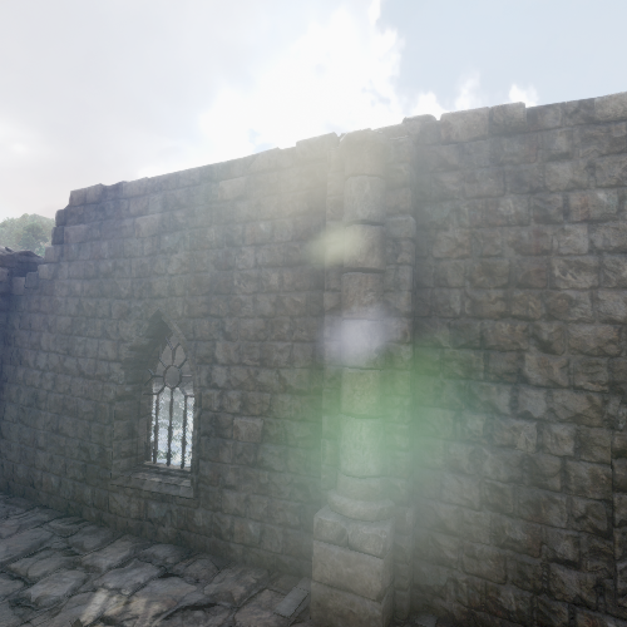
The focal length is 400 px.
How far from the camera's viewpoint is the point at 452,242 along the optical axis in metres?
5.47

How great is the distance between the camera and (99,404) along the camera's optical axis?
868cm

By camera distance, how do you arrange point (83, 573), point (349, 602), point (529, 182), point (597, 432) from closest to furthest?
1. point (597, 432)
2. point (529, 182)
3. point (349, 602)
4. point (83, 573)

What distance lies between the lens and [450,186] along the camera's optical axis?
5.45m

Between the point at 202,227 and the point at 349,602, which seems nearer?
the point at 349,602

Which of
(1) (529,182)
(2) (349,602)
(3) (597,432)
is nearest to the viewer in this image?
(3) (597,432)

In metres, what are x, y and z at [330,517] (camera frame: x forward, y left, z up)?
(5.51, -0.25, -2.66)

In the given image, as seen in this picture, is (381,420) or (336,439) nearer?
(381,420)

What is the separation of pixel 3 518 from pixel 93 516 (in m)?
1.78

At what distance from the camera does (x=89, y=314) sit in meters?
8.93

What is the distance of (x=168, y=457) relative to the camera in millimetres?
8269

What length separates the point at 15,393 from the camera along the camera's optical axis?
1000cm

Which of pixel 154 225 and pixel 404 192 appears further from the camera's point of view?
pixel 154 225

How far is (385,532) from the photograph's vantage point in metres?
5.18

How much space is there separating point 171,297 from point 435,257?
497cm

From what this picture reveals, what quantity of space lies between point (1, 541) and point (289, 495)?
551 cm

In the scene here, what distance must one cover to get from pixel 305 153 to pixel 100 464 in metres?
7.27

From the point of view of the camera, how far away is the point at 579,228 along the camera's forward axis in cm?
473

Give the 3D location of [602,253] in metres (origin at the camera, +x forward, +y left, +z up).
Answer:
(4.62, -3.56, 0.74)

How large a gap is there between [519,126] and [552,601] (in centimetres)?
592

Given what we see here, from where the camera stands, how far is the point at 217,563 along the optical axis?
709cm

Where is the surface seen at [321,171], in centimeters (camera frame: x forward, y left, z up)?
(635, -14, 232)

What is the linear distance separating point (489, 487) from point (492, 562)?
0.92 meters
